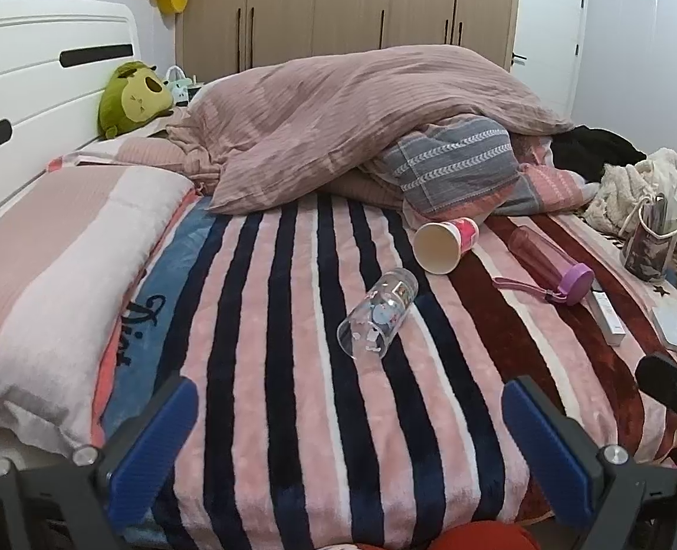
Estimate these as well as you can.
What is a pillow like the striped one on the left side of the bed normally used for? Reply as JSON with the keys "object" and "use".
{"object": "pillow", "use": "supporting the head while sleeping or resting"}
Depth estimate for the point at column 184, row 129, please. (Unit: cm)
approx. 86.4 centimeters
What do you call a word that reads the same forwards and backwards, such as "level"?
A word that reads the same in both directions is called a palindrome.
Checking: how far is the point at column 257, row 198 from my camera right now? (Unit: cm)
approx. 70.7 centimeters
Which would the camera see as farther away: the point at column 571, row 55 or the paper cup at column 445, row 244?
the point at column 571, row 55
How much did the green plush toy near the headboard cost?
The photo doesn't show what the plush toy cost, so I can't tell.
For this image, determine the depth of the point at column 252, row 2. (Unit: cm)
approx. 166.1 centimeters
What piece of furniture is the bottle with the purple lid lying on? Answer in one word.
Bed
